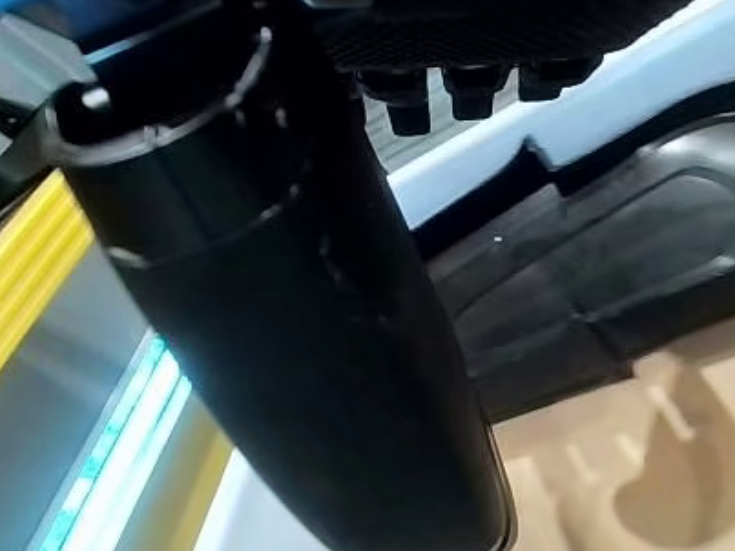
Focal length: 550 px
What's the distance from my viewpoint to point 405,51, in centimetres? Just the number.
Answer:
7.1
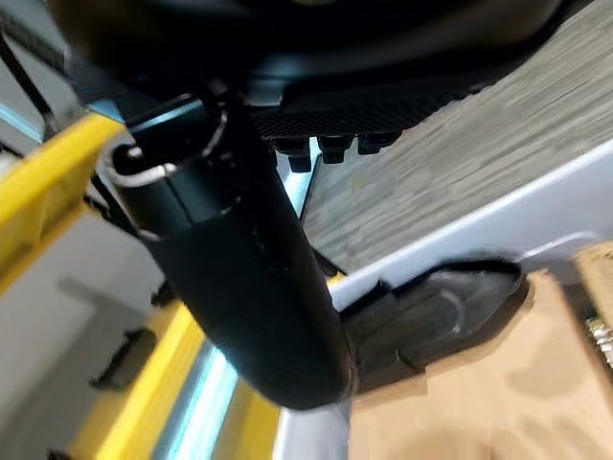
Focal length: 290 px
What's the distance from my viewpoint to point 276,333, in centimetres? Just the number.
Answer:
6.3
